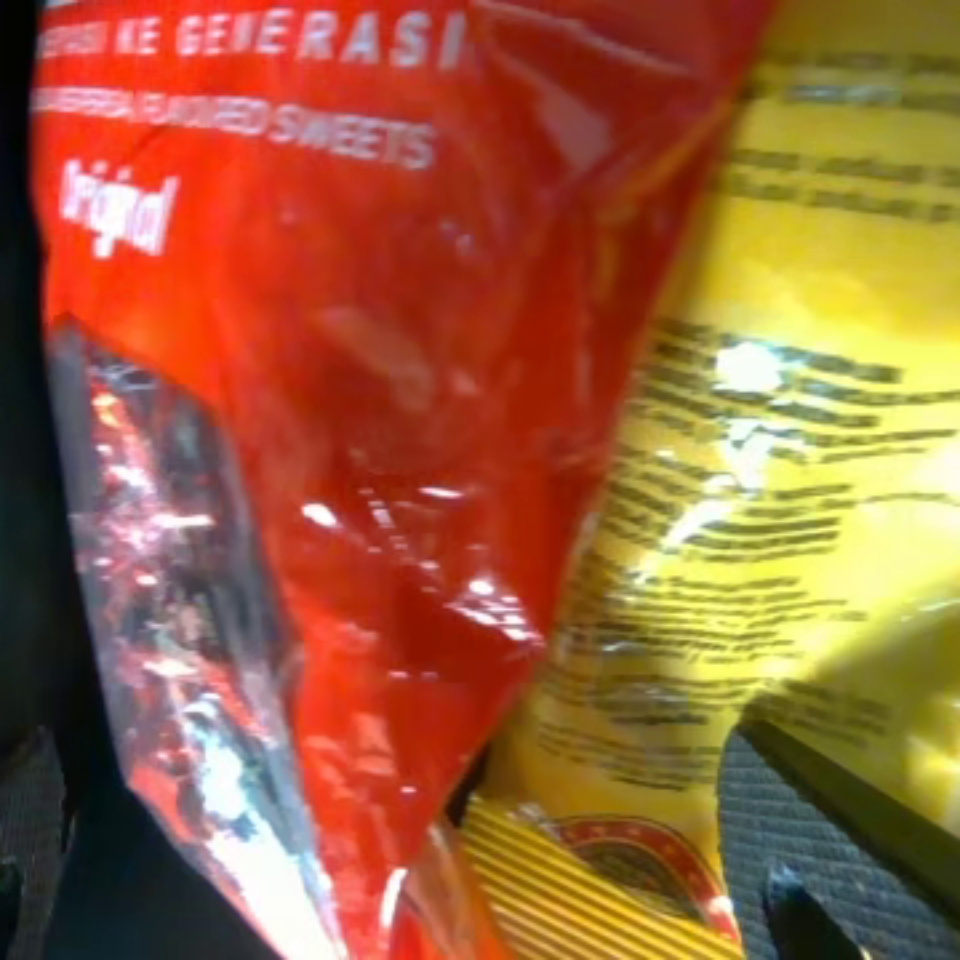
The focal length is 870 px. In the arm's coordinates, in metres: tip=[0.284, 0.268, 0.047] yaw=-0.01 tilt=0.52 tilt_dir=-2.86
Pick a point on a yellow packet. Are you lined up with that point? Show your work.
Yellow packet: pixel (913, 558)
Where the gripper would land: (379, 793)
Offset right in the picture ≈ 0.042 m
Offset up in the picture ≈ 0.034 m
Picture right, in the arm's axes = (cos(yaw), sin(yaw)) = (cos(-0.01), sin(-0.01)) = (1.000, -0.010)
Picture up, in the arm's axes = (-sin(yaw), cos(yaw)) = (0.010, 1.000)
Move = offset right × picture right + offset up × picture up = 0.042 × (1.000, -0.010) + 0.034 × (0.010, 1.000) = (0.042, 0.034) m
Goal = tip + move = (0.284, 0.268) + (0.042, 0.034) = (0.326, 0.302) m
Length of the move = √(0.042² + 0.034²) = 0.054 m
Lined up (within 0.02 m)? 0.054 ≥ 0.02, so no
